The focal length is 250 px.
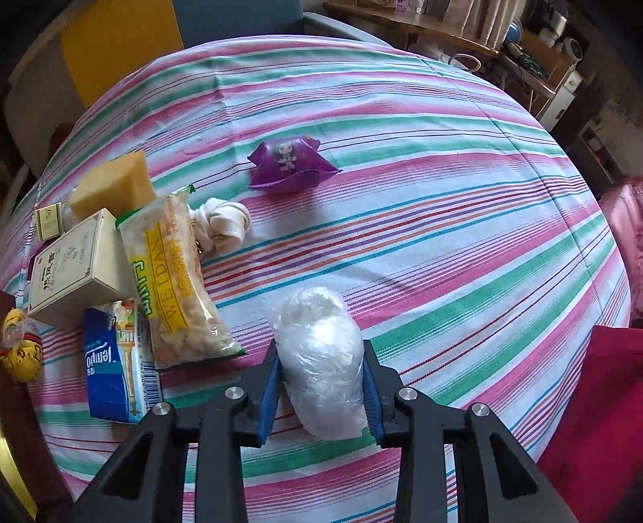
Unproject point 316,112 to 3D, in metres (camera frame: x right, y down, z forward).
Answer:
(-0.004, -0.163, 0.199)

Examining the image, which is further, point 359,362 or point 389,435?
point 359,362

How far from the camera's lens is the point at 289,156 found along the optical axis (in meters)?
0.137

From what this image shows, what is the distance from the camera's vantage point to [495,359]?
0.127 metres

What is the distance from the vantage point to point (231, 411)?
0.216 feet

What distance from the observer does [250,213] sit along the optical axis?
0.160 metres

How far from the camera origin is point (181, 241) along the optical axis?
11.2 centimetres

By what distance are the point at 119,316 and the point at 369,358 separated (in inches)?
5.45

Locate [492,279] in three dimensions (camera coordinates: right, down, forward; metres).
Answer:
(0.124, -0.001, 0.147)

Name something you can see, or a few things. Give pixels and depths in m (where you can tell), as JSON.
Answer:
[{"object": "WEIDA snack bag", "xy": [177, 290], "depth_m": 0.108}, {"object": "purple packet", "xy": [287, 165], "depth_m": 0.138}, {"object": "blue Tempo tissue pack", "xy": [115, 362], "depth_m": 0.099}, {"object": "yellow sponge block", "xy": [113, 185]}, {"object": "knotted white cloth", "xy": [223, 223], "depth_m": 0.130}, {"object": "small yellow toy", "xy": [18, 350]}]

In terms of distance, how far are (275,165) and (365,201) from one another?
0.068m

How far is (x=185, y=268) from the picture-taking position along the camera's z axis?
110 millimetres

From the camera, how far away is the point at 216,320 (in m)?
0.115

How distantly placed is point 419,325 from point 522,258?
0.120 metres

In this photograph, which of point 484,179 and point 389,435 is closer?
point 389,435

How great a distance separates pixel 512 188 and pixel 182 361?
309mm

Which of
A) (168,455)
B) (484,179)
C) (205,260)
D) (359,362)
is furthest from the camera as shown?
(484,179)

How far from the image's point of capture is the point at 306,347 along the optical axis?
0.098 metres
